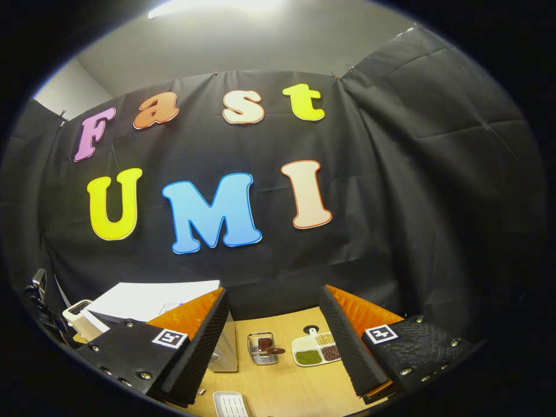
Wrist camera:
Operator: The microwave @ x=153, y=299 and the spot at x=212, y=335: which of them is farther from the lens?
Robot: microwave @ x=153, y=299
Operator: Need depth of the metal utensil holder @ x=260, y=348 from the camera. Give it in centimetres. A rough figure will do.
Robot: 36
Operator: What's the range from the camera to the spot at x=167, y=328, in centimetres? A rough figure will do.
Robot: 7
Operator: closest to cam between the spot at x=237, y=93 and the spot at x=393, y=319?
Robot: spot at x=393, y=319
Operator: Distance between the metal utensil holder @ x=260, y=348 and the spot at x=237, y=93 please
Give it in centimetres. A rough figure will do.
Robot: 110
Operator: farther from camera: the spot at x=401, y=167 or the spot at x=317, y=128?
Robot: spot at x=317, y=128
Operator: depth from camera for the spot at x=412, y=173
Give it in centimetres. A rough figure will do.
Robot: 59
Operator: Give the 3D distance separating the spot at x=212, y=335 and the microwave @ x=153, y=299. Give it in centimetres. A rough figure will do.
Robot: 46
